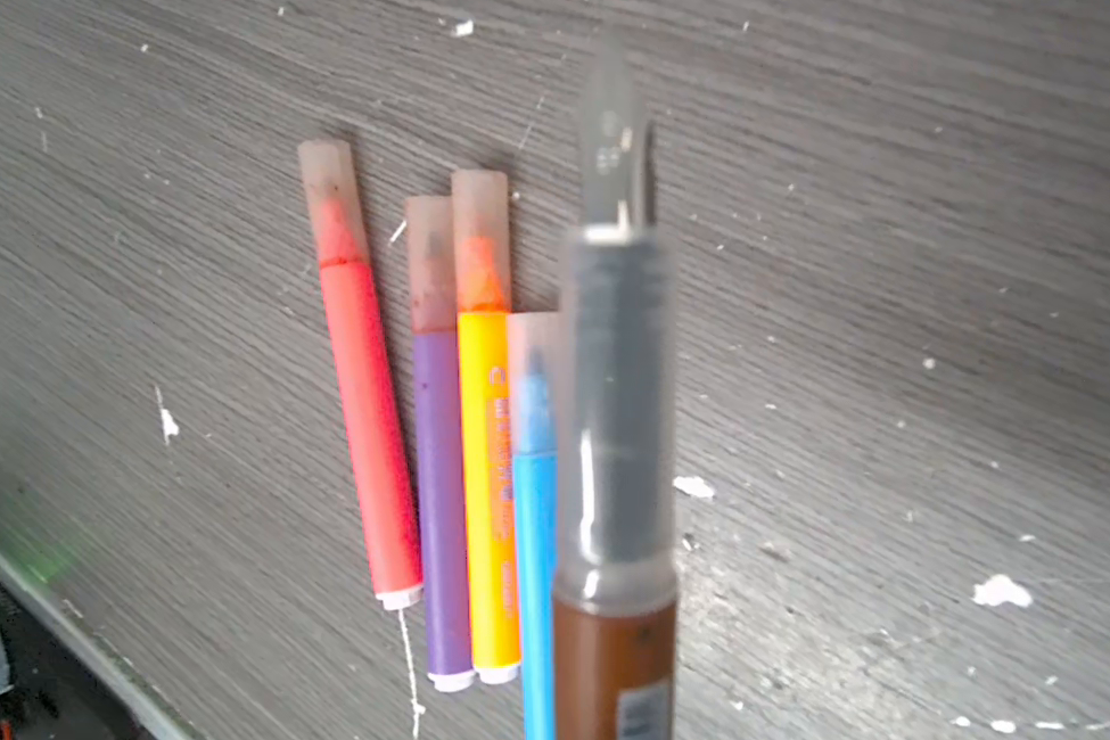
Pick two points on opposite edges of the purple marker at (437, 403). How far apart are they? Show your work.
Physical span ≈ 13.2 cm
Edge pixels: (428, 196), (450, 692)
Span in the image = √((450 - 428)² + (692 - 196)²) = 496 px
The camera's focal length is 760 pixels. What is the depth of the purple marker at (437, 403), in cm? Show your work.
Distance = focal length · physical span / span in the image = 760 · 13.2 / 496 = 20.2 cm
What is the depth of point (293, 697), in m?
0.269
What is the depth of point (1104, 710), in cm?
16.1
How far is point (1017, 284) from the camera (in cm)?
16.2
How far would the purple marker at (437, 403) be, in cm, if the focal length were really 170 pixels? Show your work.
Distance = focal length · physical span / span in the image = 170 · 13.2 / 496 = 4.5 cm
